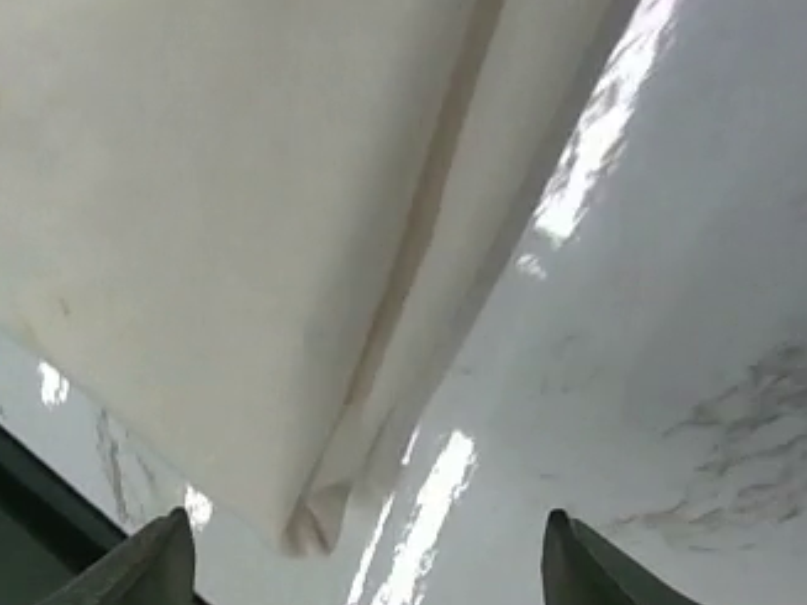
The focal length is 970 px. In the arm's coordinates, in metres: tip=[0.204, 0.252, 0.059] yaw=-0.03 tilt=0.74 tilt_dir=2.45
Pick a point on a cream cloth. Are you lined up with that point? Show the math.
Cream cloth: pixel (203, 90)
Going straight down, the gripper lands at: (513, 428)
Gap right in the picture ≈ -0.063 m
Gap up in the picture ≈ 0.058 m
Picture right, in the arm's axes = (cos(yaw), sin(yaw)) = (cos(-0.03), sin(-0.03)) = (1.000, -0.030)
Picture up, in the arm's axes = (-sin(yaw), cos(yaw)) = (0.030, 1.000)
Move = gap right × picture right + gap up × picture up = -0.063 × (1.000, -0.030) + 0.058 × (0.030, 1.000) = (-0.061, 0.060) m
Goal = tip + move = (0.204, 0.252) + (-0.061, 0.060) = (0.143, 0.312) m
Distance to move = √((-0.061)² + 0.060²) = 0.086 m
Lined up (within 0.02 m)? 0.086 ≥ 0.02, so no
